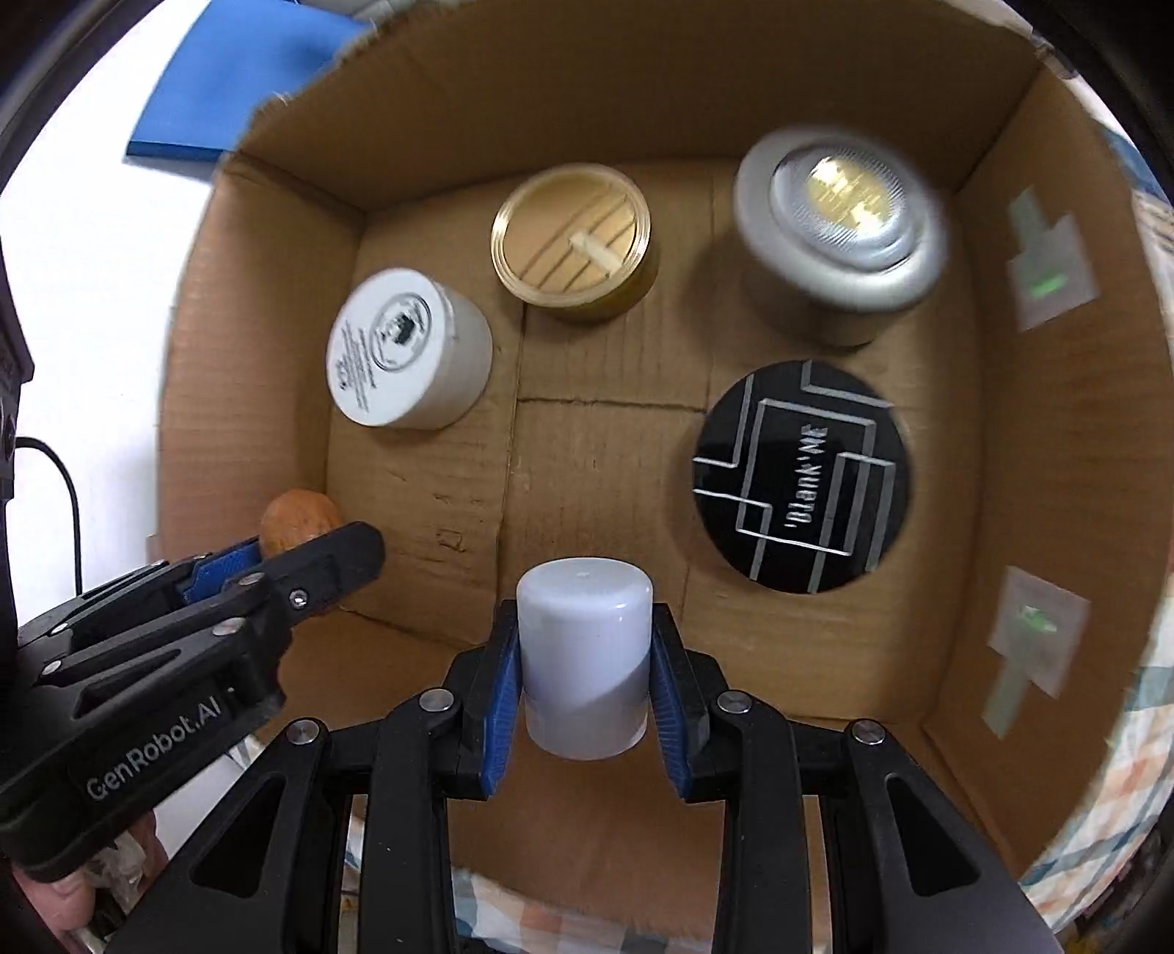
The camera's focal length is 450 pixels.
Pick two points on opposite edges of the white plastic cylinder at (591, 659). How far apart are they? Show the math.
Physical span ≈ 2.9 cm
Edge pixels: (521, 659), (650, 659)
Span in the image = 650 − 521 = 129 px
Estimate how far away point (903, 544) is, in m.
0.136
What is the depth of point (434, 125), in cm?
13.2
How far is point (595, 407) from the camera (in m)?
0.173
